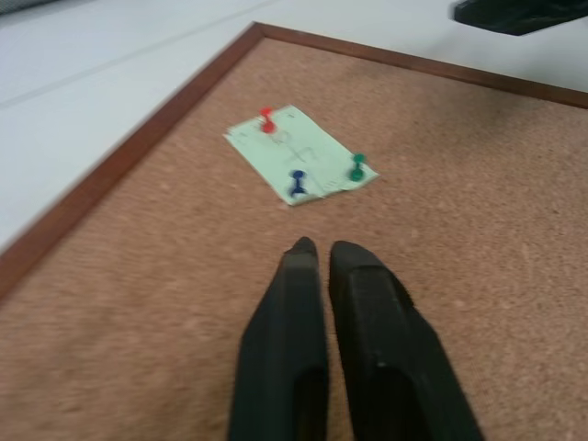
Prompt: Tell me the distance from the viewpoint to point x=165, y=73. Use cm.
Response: 25.7

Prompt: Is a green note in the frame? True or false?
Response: True.

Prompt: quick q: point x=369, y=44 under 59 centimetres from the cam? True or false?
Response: True.

